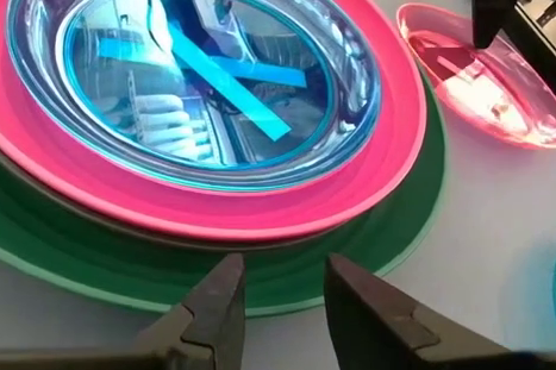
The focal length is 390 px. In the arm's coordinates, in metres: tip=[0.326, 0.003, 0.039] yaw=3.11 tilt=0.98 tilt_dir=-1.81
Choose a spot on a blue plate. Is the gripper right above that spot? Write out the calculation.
Blue plate: pixel (218, 91)
Spot straight below the gripper: (272, 296)
Offset right in the image: about -0.023 m
Offset up in the image: about 0.081 m
Image right, in the arm's axes = (cos(yaw), sin(yaw)) = (cos(3.11), sin(3.11)) = (-1.000, 0.032)
Image up, in the arm's axes = (-sin(yaw), cos(yaw)) = (-0.032, -1.000)
Move = offset right * image right + offset up * image up = -0.023 * (-1.000, 0.032) + 0.081 * (-0.032, -1.000) = (0.020, -0.082) m
Goal = tip + move = (0.326, 0.003) + (0.020, -0.082) = (0.346, -0.079) m
Length of the move = sqrt(0.020^2 + (-0.082)^2) = 0.084 m
Lined up (within 0.02 m)? 0.084 >= 0.02, so no
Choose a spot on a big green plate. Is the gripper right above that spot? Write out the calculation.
Big green plate: pixel (133, 273)
Spot straight below the gripper: (272, 296)
Offset right in the image: about -0.042 m
Offset up in the image: about 0.005 m
Image right, in the arm's axes = (cos(yaw), sin(yaw)) = (cos(3.11), sin(3.11)) = (-1.000, 0.032)
Image up, in the arm's axes = (-sin(yaw), cos(yaw)) = (-0.032, -1.000)
Move = offset right * image right + offset up * image up = -0.042 * (-1.000, 0.032) + 0.005 * (-0.032, -1.000) = (0.042, -0.006) m
Goal = tip + move = (0.326, 0.003) + (0.042, -0.006) = (0.368, -0.003) m
Length of the move = sqrt(0.042^2 + (-0.006)^2) = 0.042 m
Lined up (within 0.02 m)? 0.042 >= 0.02, so no
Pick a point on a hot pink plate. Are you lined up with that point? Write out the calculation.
Hot pink plate: pixel (292, 213)
Spot straight below the gripper: (272, 296)
Offset right in the image: about 0.005 m
Offset up in the image: about 0.026 m
Image right, in the arm's axes = (cos(yaw), sin(yaw)) = (cos(3.11), sin(3.11)) = (-1.000, 0.032)
Image up, in the arm's axes = (-sin(yaw), cos(yaw)) = (-0.032, -1.000)
Move = offset right * image right + offset up * image up = 0.005 * (-1.000, 0.032) + 0.026 * (-0.032, -1.000) = (-0.006, -0.026) m
Goal = tip + move = (0.326, 0.003) + (-0.006, -0.026) = (0.320, -0.023) m
Length of the move = sqrt((-0.006)^2 + (-0.026)^2) = 0.027 m
Lined up (within 0.02 m)? 0.027 >= 0.02, so no
